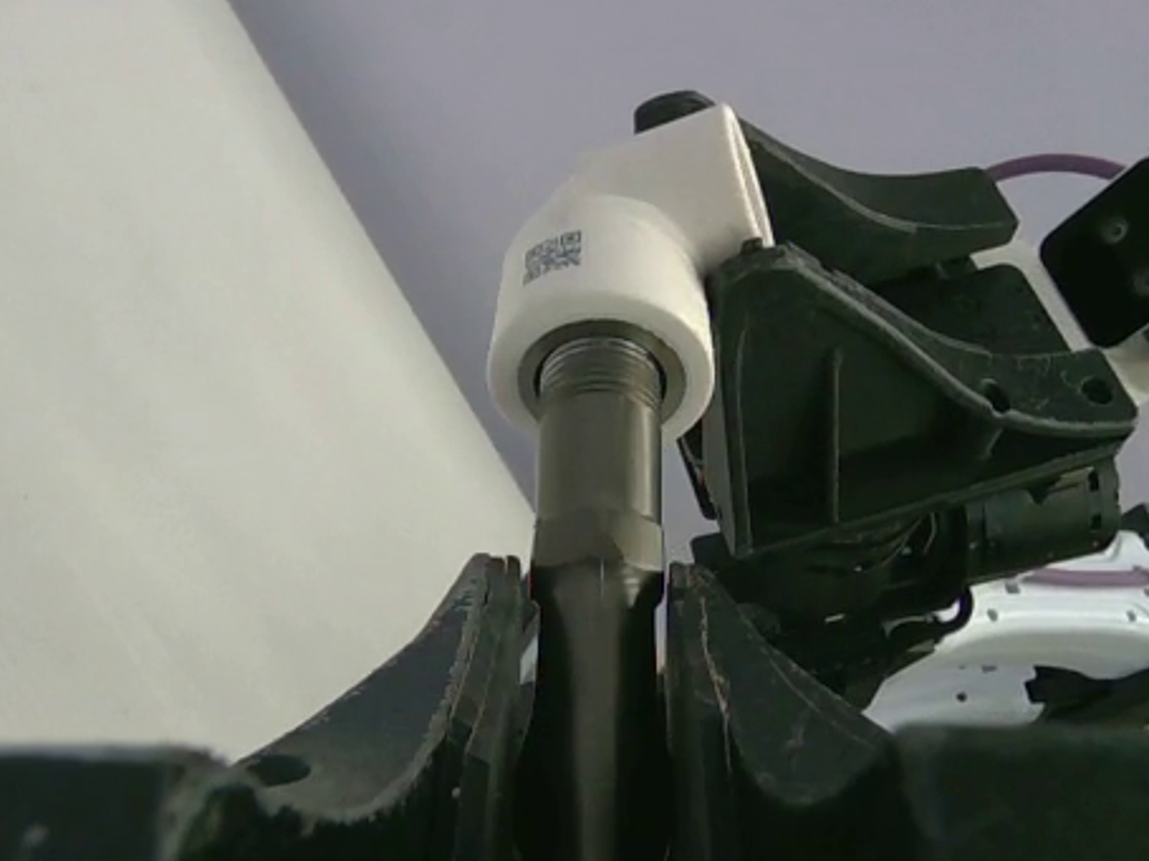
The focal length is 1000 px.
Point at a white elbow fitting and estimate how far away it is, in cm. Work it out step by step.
Location: (655, 210)
Endpoints: (524, 229), (706, 298)
Span in the image = sqrt((706 - 524)^2 + (298 - 229)^2) = 195 px
Real span: about 3.5 cm
Depth = focal length * real span / span in the image = 1000 * 3.5 / 195 = 17.9 cm
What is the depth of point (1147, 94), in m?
0.660
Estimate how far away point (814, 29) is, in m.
0.700
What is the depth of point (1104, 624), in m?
0.443
